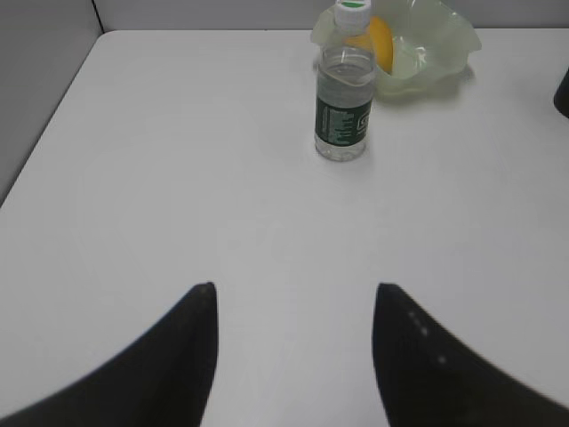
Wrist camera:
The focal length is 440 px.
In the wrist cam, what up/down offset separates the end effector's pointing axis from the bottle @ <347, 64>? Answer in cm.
4.2cm up

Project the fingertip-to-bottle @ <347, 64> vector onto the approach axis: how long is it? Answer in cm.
about 33.2cm

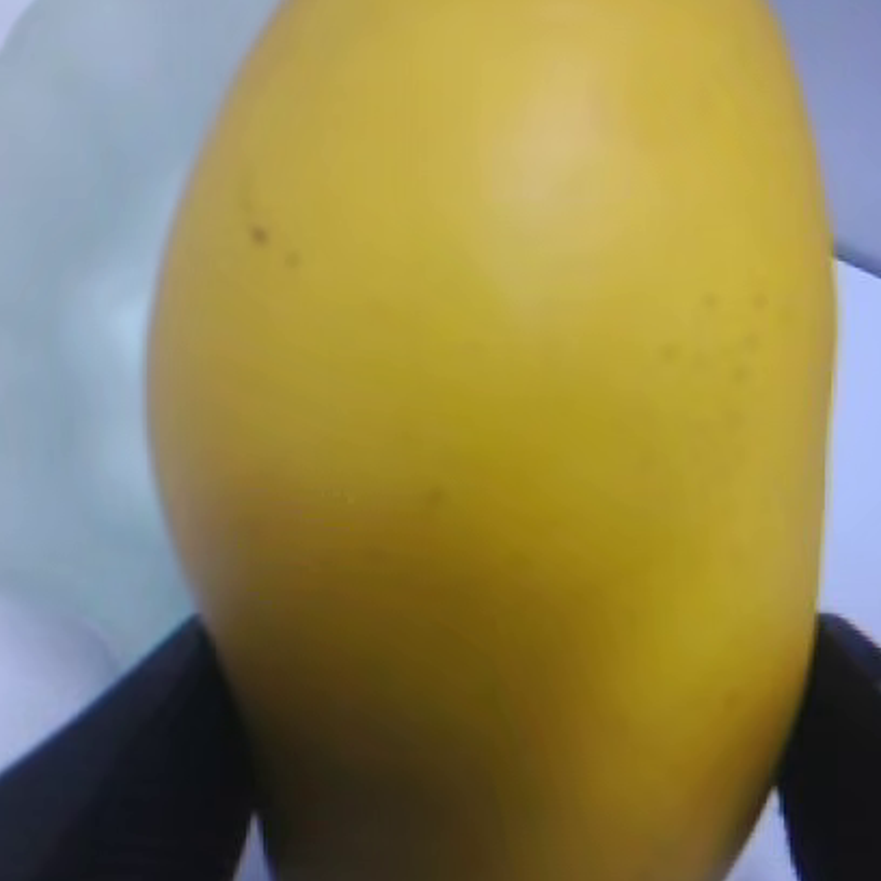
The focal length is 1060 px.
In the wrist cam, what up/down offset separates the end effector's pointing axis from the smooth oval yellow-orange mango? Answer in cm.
5.2cm up

